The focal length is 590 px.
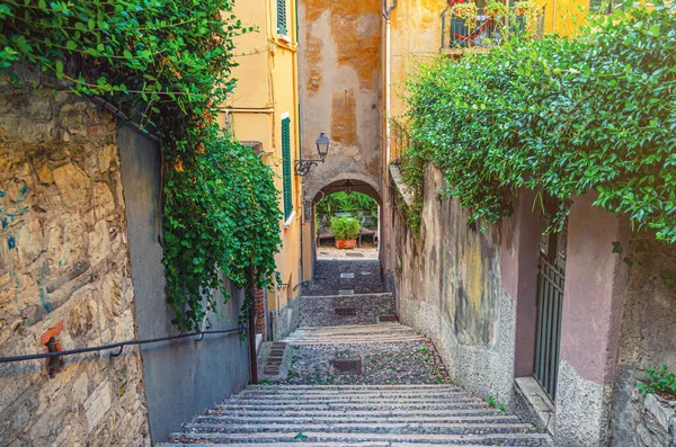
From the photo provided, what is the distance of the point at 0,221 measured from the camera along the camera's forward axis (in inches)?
95.0

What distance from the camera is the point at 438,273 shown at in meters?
9.18

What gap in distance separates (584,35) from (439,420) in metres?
3.50

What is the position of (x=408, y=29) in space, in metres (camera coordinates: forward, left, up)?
(14.19, -1.70, 4.68)

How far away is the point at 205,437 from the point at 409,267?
8373 mm

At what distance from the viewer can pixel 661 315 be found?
3523 mm

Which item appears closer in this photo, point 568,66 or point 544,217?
point 568,66

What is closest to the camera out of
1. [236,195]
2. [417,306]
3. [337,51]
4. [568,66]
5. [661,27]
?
[661,27]

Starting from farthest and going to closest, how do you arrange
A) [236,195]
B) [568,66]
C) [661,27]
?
1. [236,195]
2. [568,66]
3. [661,27]

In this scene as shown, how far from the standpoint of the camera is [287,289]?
13133 mm

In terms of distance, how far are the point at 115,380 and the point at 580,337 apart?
3.06m

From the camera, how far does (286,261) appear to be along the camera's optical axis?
12789mm

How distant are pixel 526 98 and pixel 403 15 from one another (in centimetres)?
1097

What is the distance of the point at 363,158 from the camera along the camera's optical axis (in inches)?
700

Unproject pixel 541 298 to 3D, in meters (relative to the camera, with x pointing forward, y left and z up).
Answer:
(5.33, -1.84, -0.68)

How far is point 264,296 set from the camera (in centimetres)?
1066

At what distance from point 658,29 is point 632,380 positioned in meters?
2.09

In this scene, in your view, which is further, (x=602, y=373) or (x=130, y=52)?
(x=602, y=373)

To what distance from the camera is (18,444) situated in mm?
2498

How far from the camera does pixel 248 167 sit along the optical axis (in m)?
6.94

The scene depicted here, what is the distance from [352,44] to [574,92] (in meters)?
14.3

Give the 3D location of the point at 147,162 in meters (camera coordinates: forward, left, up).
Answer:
(4.21, 1.37, 0.44)

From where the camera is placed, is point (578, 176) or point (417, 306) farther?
point (417, 306)
